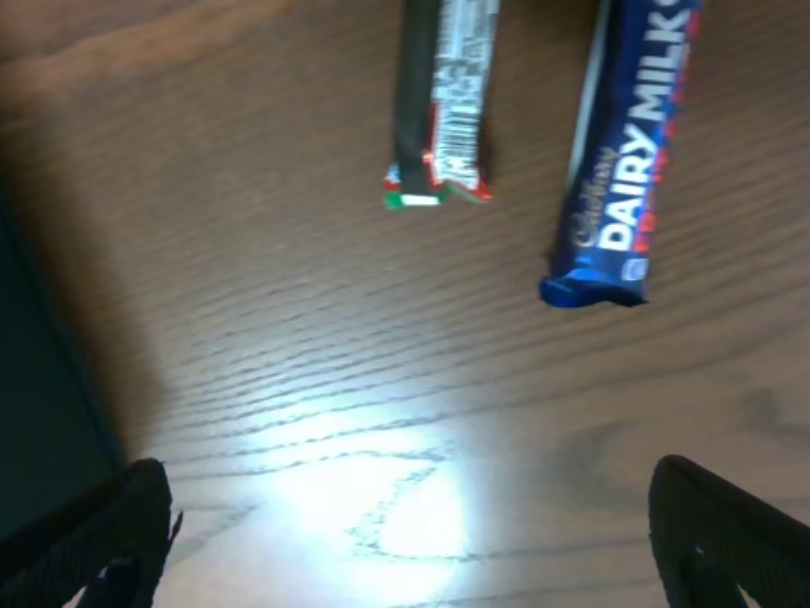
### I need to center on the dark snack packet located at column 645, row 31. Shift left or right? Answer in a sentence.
In the photo, the dark snack packet located at column 645, row 31 is found to the right of the gripper.

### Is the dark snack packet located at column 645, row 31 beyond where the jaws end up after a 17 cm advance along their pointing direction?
No.

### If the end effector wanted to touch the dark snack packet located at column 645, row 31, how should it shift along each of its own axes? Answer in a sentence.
Using the gripper's own axes, the move from the fingertips to the dark snack packet located at column 645, row 31 is 7.3 cm to the right, 7.7 cm up and 11.1 cm forward.

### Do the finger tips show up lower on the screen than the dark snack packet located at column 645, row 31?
Yes.

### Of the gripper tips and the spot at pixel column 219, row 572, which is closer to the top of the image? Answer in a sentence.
The gripper tips are nearer the top of the image than the spot at pixel column 219, row 572.

